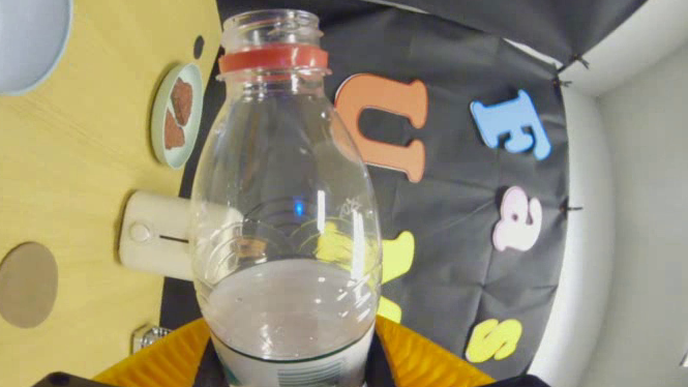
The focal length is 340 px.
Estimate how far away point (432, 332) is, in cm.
89.1
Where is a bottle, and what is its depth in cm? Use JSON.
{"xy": [285, 233], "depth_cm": 9.2}
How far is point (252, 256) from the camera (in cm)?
9.3
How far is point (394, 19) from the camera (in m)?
1.018
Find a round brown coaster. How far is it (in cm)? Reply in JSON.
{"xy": [26, 285], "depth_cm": 26.2}
